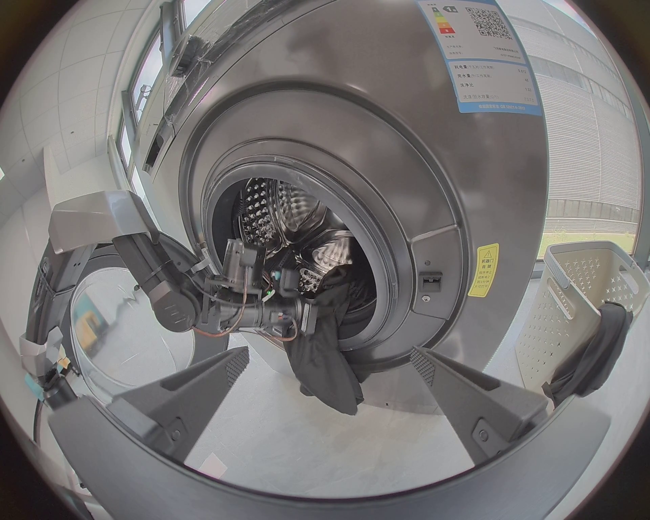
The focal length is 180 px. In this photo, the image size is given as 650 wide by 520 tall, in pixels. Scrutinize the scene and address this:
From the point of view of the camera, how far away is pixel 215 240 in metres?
0.276

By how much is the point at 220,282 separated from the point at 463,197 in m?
0.253

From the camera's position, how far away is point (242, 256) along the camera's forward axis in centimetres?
19.8

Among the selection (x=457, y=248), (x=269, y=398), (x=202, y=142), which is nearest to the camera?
(x=457, y=248)

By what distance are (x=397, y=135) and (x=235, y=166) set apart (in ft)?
0.557

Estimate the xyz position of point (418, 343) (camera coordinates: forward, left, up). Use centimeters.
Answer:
(20.7, -12.6, -11.3)

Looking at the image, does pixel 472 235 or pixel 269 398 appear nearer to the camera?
pixel 472 235

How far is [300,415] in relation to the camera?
1.408 ft

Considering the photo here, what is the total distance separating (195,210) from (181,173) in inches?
2.66

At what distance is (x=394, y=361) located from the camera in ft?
0.814

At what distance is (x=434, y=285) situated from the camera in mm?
152

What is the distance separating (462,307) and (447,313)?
0.79 inches

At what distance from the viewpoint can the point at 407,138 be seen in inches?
3.90

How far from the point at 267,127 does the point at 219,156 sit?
8.9cm

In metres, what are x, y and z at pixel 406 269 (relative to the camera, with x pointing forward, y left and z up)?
(0.159, -0.077, -0.009)

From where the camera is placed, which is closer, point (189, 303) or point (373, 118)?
point (373, 118)

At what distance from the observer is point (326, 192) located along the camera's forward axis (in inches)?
5.73

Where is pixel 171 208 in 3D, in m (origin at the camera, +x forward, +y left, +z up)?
(0.278, 0.313, 0.104)

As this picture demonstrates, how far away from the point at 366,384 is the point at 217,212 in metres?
0.449

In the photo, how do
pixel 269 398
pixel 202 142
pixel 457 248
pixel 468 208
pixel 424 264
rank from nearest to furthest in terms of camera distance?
pixel 468 208, pixel 457 248, pixel 424 264, pixel 202 142, pixel 269 398

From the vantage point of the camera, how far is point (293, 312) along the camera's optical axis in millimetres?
248

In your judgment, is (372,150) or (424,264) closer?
(372,150)

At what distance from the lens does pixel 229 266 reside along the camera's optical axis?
0.198 metres
